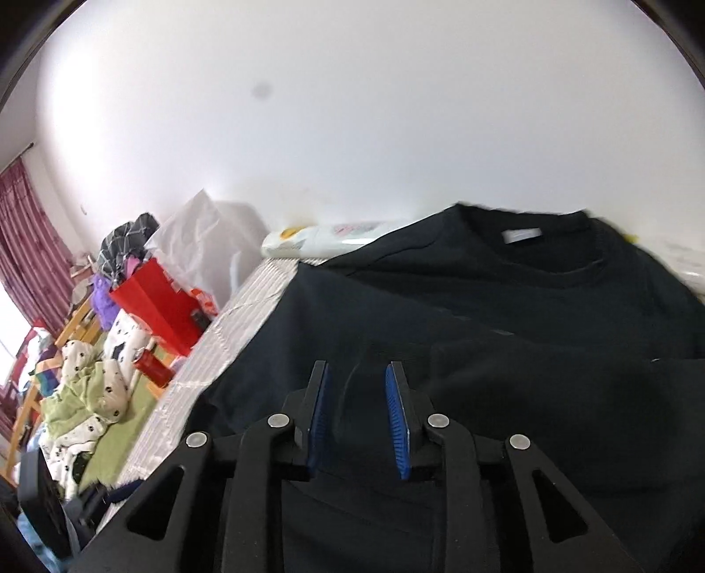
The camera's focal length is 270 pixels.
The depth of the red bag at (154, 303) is 49.8 cm.
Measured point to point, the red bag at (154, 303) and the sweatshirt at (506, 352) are 65.9 cm apart.
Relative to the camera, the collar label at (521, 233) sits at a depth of 24.4 cm.
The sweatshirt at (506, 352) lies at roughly 20.1 cm from the camera.
